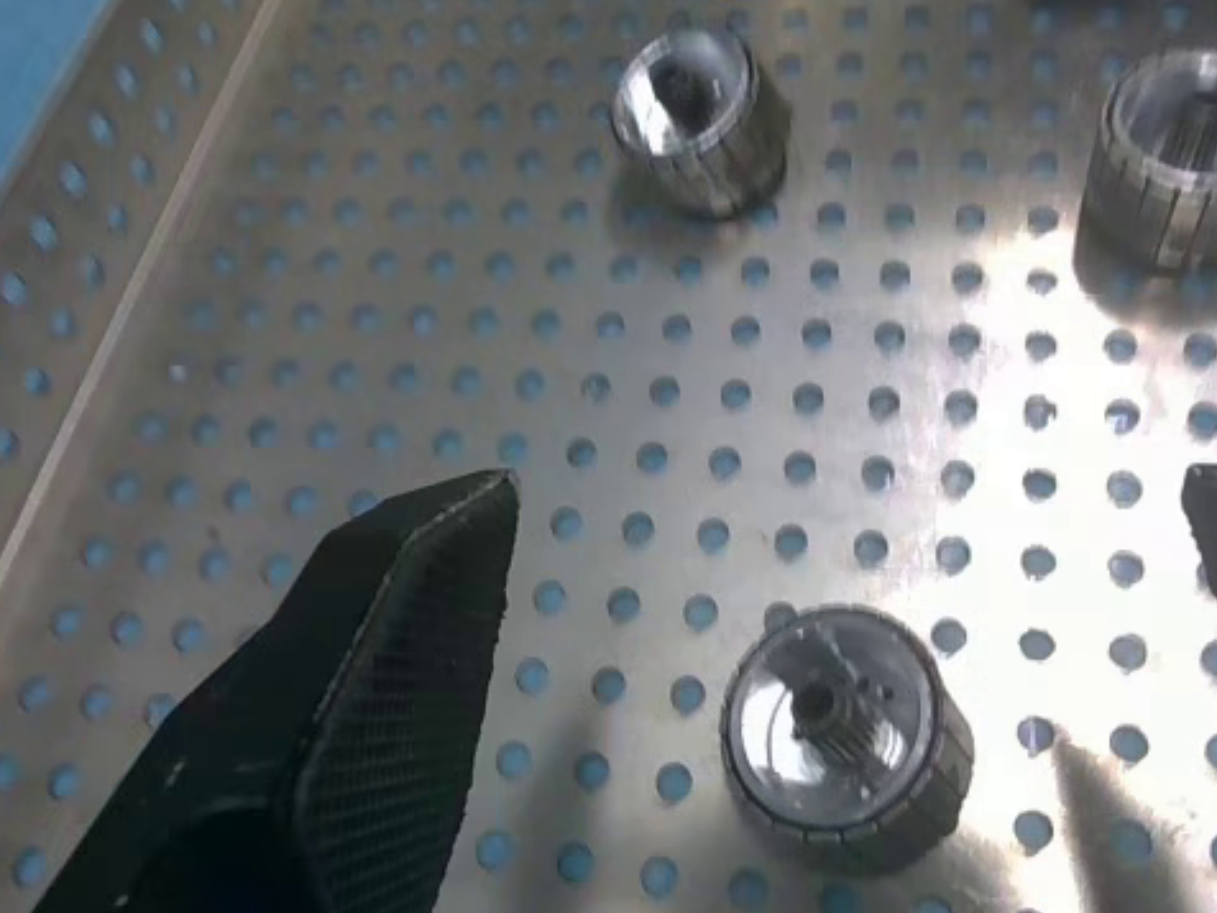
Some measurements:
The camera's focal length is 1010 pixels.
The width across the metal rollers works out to 1.4 inches.
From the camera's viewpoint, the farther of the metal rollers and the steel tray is the steel tray.
